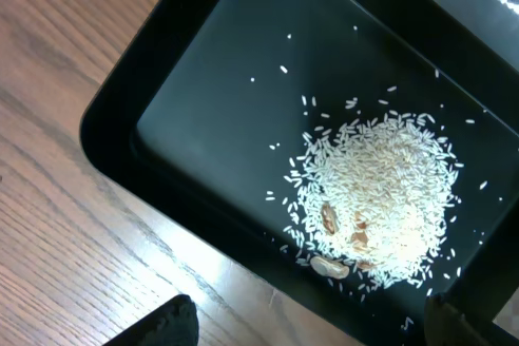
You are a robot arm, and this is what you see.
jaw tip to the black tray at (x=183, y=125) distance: 0.17 meters
